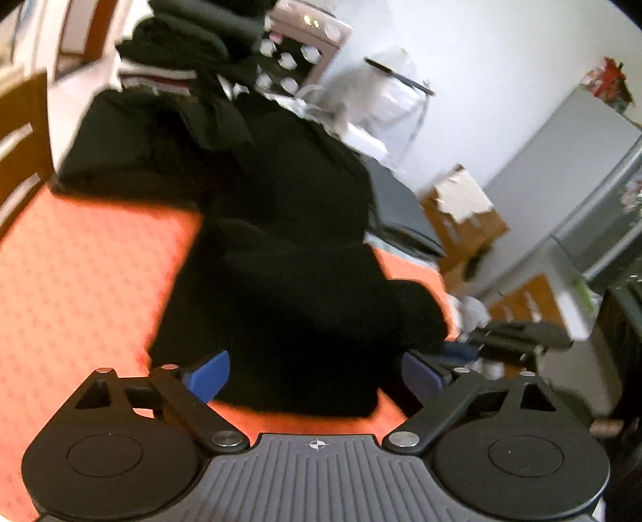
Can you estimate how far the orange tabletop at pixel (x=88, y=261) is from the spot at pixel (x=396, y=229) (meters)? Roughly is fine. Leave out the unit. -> 0.55
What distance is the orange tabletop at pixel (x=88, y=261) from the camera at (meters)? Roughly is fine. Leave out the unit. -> 0.28
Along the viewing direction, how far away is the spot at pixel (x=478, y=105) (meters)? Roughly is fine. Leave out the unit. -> 1.02
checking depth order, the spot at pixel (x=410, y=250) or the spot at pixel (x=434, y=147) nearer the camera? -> spot at pixel (x=410, y=250)
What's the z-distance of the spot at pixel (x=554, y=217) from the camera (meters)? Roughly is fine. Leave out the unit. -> 0.98
